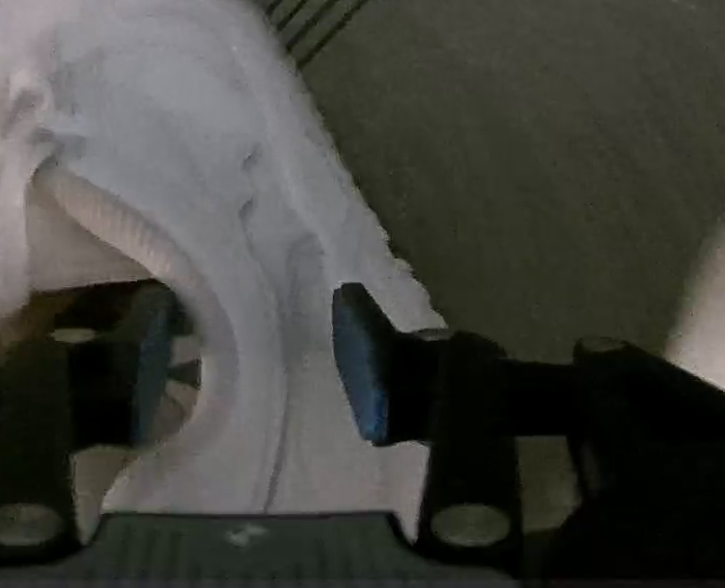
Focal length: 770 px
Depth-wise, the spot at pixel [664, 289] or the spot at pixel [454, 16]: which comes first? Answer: the spot at pixel [664, 289]
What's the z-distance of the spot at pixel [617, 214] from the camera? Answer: 7.5 in
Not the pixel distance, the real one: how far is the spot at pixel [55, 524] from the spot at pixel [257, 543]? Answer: 0.7 in
